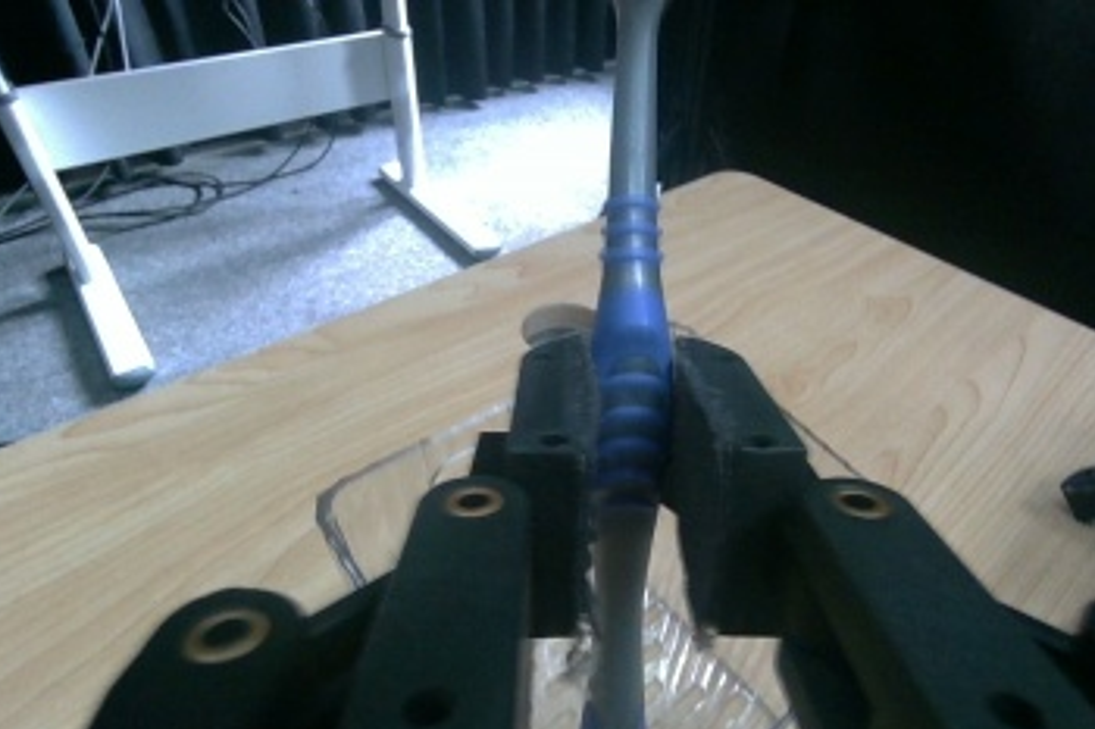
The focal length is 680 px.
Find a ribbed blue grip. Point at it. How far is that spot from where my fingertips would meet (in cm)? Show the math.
Where the fingertips would meet: at (624, 414), depth ≈ 11.2 cm
Ribbed blue grip: at (630, 345), depth ≈ 10.2 cm
Forward = object depth − fingertip depth = 10.2 − 11.2 = -1.0 cm
Right of the fingertips ≈ 0.0 cm
Down from the fingertips ≈ -1.1 cm
Distance = √(forward² + right² + down²) = √((-1.0)² + 0.0² + (-1.1)²) = 1.5 cm
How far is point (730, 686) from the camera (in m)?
0.230
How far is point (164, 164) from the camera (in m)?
1.747
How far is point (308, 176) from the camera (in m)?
1.751
